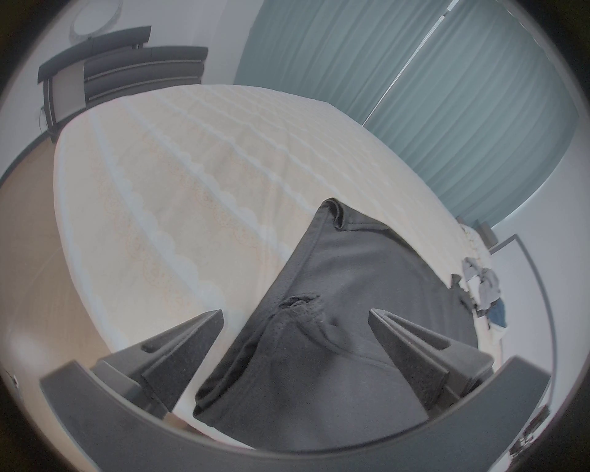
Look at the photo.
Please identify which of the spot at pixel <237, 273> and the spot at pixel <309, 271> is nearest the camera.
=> the spot at pixel <237, 273>
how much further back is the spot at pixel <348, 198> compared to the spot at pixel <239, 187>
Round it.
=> about 4 inches
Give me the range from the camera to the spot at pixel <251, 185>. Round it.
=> about 7 inches
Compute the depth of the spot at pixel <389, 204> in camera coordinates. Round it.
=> about 13 inches
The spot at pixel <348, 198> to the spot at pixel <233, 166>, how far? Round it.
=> about 7 inches
